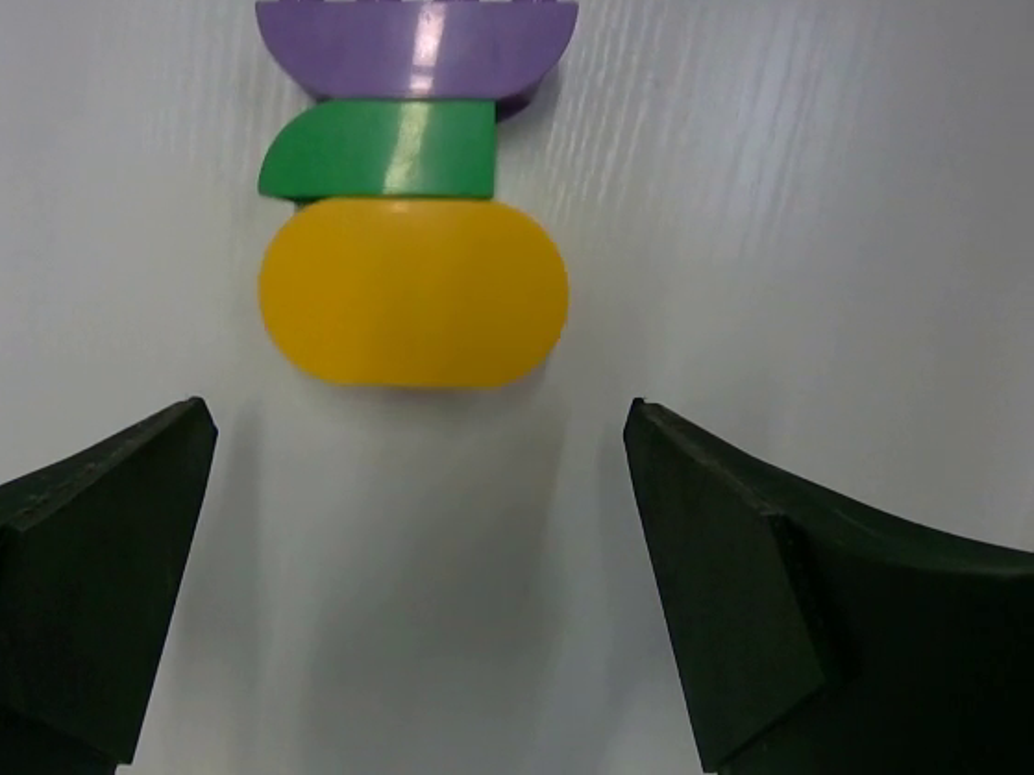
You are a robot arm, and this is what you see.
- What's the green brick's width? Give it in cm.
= 1.9
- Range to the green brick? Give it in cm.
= 14.6
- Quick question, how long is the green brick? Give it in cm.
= 4.6
